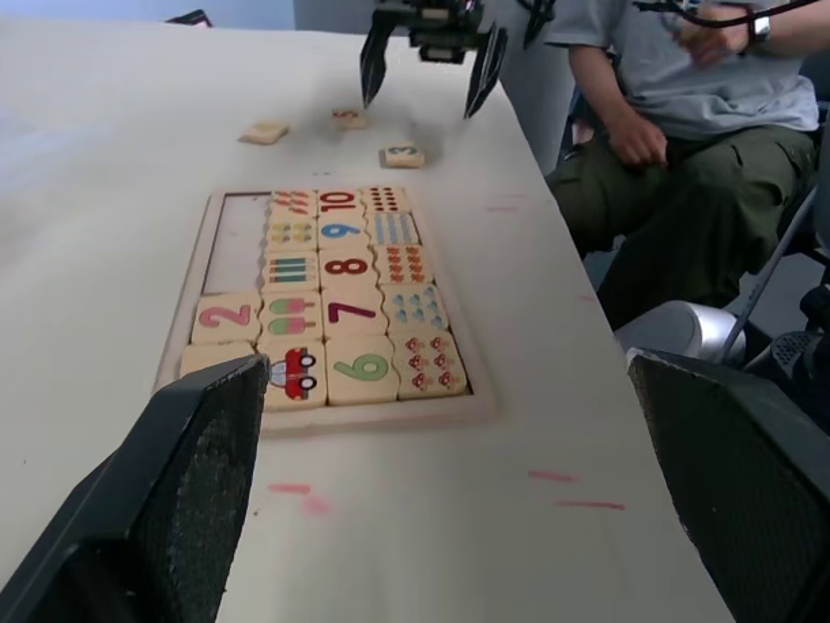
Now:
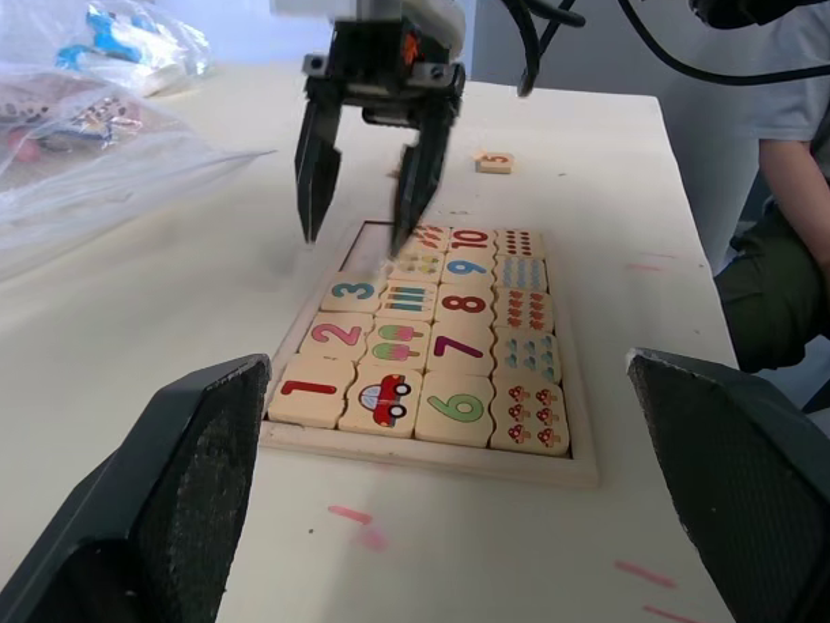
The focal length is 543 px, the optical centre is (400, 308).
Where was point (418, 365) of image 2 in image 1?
[317, 334]
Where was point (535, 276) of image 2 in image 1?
[405, 230]
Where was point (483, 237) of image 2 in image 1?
[350, 197]
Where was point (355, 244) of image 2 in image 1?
[221, 220]
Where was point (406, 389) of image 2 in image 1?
[311, 360]
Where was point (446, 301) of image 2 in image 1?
[329, 266]
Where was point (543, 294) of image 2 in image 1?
[417, 246]
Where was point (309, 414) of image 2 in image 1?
hidden
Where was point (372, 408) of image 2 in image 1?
[282, 385]
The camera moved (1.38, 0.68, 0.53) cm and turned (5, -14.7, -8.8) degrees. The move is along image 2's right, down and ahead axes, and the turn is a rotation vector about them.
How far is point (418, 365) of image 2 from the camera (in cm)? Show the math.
In image 1: (317, 334)
Lens distortion: small
With the camera's turn undone = (317, 334) rotated by (-5, 14.7, 8.8) degrees = (450, 379)
Parallax in x = 450 - 418 = 32 px
Pixels from centre = 450 - 400 = 50 px
Depth = (focal length * move right - pixels from centre * move ahead) / parallax = (543 * 1.38 - 50 * 0.53) / 32 = (749.34 - 26.5) / 32 = 722.84 / 32 = 22.6 cm
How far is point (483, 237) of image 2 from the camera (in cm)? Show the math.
In image 1: (350, 197)
Lens distortion: small
With the camera's turn undone = (350, 197) rotated by (-5, 14.7, 8.8) degrees = (504, 249)
Parallax in x = 504 - 483 = 21 px
Pixels from centre = 504 - 400 = 104 px
Depth = (focal length * move right - pixels from centre * move ahead) / parallax = (543 * 1.38 - 104 * 0.53) / 21 = (749.34 - 55.12) / 21 = 694.22 / 21 = 33.1 cm
